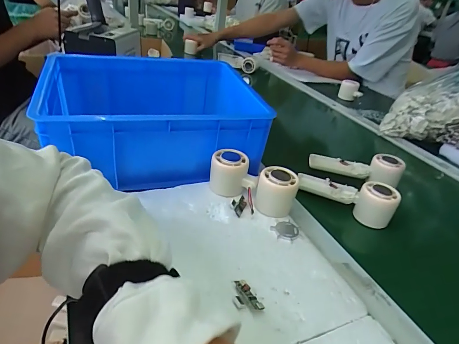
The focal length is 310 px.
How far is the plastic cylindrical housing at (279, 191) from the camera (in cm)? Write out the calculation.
Edges: (276, 166), (276, 217)
Real size ≈ 7.5 cm
Size in the image = 217 − 166 = 51 px
Distance = focal length × real size / size in the image = 310 × 7.5 / 51 = 45.6 cm
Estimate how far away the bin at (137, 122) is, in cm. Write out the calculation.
Edges: (26, 111), (272, 122)
Real size ≈ 43.3 cm
Size in the image = √((272 − 26)² + (122 − 111)²) = 246 px
Distance = focal length × real size / size in the image = 310 × 43.3 / 246 = 54.6 cm
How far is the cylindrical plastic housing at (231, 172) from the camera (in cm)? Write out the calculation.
Edges: (229, 148), (229, 197)
Real size ≈ 7.5 cm
Size in the image = 197 − 148 = 49 px
Distance = focal length × real size / size in the image = 310 × 7.5 / 49 = 47.4 cm
